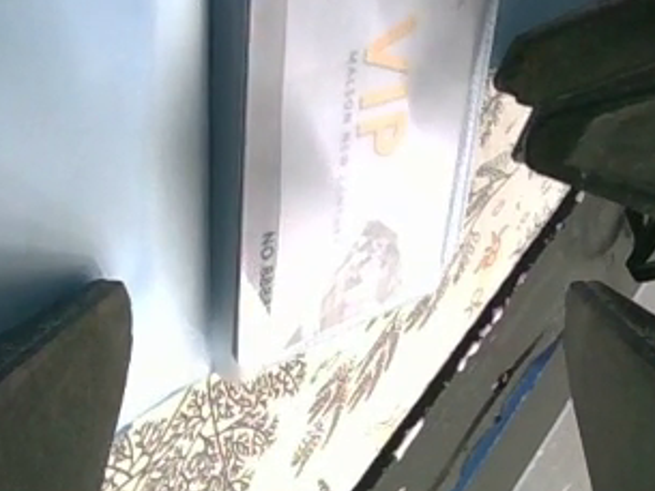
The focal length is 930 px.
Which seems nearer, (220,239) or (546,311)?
(220,239)

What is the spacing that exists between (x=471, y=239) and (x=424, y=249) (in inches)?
2.87

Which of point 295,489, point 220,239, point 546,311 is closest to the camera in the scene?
point 220,239

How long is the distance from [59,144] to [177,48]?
24 mm

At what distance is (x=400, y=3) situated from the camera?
15.8 cm

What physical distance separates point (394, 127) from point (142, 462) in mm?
82

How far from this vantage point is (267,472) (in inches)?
8.99

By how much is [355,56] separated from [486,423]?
21.7cm

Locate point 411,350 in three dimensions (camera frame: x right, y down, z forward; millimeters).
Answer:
(24, 30, 267)

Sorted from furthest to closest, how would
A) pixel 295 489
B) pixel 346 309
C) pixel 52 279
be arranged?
1. pixel 295 489
2. pixel 346 309
3. pixel 52 279

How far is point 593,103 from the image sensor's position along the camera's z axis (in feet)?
0.512

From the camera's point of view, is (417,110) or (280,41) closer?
(280,41)

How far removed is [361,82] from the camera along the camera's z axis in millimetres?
159

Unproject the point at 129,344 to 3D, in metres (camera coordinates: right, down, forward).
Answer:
(-0.031, 0.016, 0.151)

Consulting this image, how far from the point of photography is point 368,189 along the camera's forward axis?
175mm

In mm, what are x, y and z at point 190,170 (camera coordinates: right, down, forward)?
(-22, -12, 150)

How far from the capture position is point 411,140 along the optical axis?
178 millimetres

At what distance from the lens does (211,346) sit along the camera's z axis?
6.86 inches

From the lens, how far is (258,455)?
0.221 meters

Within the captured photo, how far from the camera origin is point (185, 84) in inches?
5.52

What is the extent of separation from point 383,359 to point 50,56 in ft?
0.515

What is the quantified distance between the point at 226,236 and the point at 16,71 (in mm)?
55
